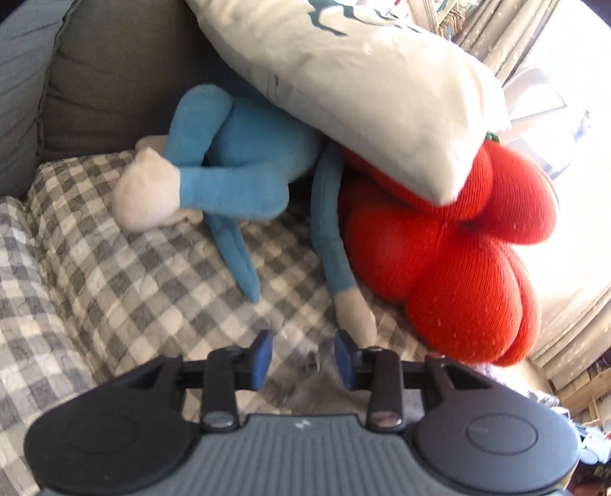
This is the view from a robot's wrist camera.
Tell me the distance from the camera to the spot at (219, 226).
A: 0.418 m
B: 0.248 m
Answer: B
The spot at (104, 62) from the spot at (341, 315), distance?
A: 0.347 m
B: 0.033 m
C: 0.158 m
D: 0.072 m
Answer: A
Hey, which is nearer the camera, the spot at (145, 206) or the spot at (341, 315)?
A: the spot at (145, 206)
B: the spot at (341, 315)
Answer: A
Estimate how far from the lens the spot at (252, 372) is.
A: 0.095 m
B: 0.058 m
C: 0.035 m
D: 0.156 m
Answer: A
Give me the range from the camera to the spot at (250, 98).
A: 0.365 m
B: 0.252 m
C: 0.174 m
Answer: B
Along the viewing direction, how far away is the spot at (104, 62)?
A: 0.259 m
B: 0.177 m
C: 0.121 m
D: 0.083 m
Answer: B
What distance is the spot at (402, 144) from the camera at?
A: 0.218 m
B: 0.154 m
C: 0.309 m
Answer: B
